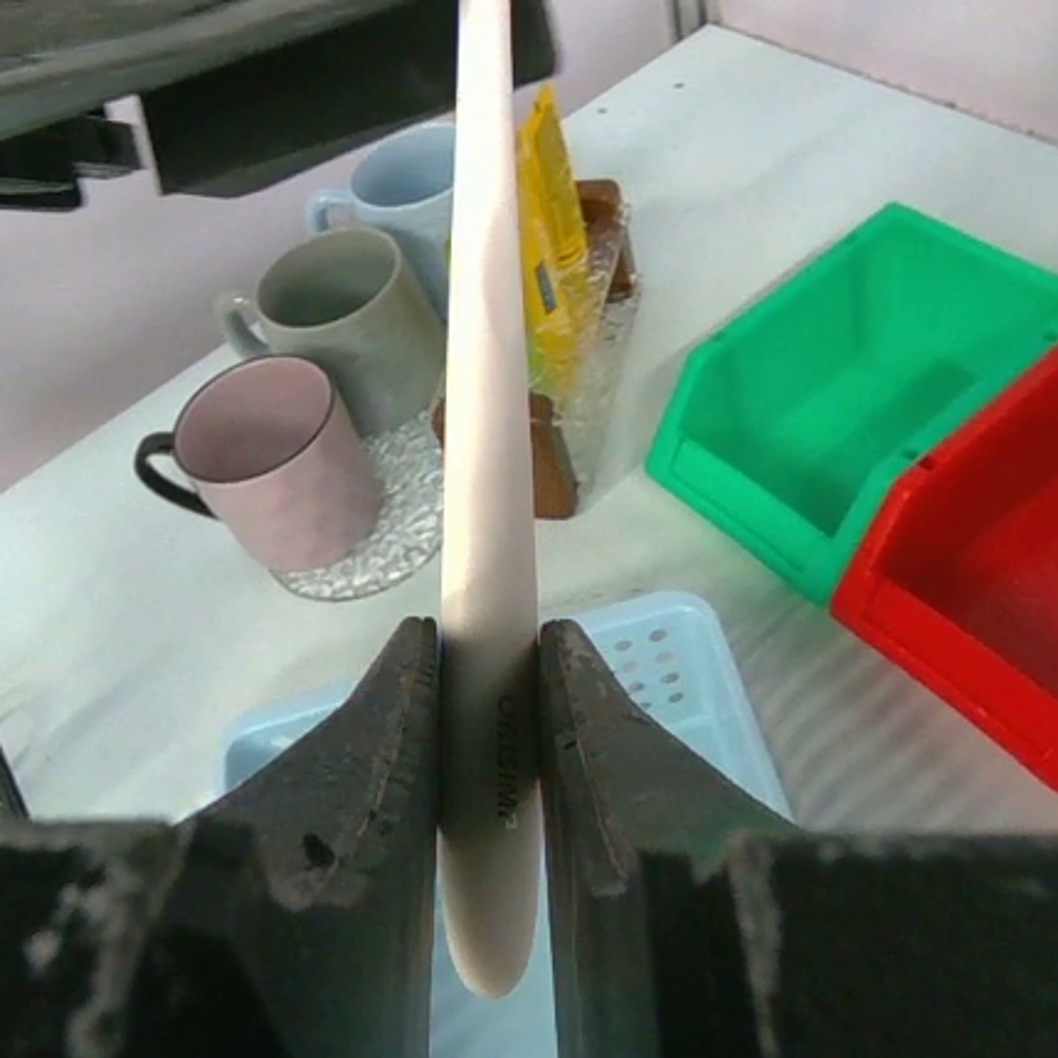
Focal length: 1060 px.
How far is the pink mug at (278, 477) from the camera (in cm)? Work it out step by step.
True size ~ 11.9 cm
Edge pixels: (198, 390), (348, 554)
Size in pixels = sqrt((348 - 198)**2 + (554 - 390)**2) = 222 px
Depth = focal length * true size / size in pixels = 1060 * 11.9 / 222 = 56.8 cm
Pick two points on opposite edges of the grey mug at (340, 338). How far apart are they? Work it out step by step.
True size ~ 12.4 cm
Edge pixels: (288, 251), (393, 427)
Size in pixels = sqrt((393 - 288)**2 + (427 - 251)**2) = 205 px
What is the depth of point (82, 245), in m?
0.70
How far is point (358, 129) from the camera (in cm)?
17.7
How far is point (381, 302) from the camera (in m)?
0.58
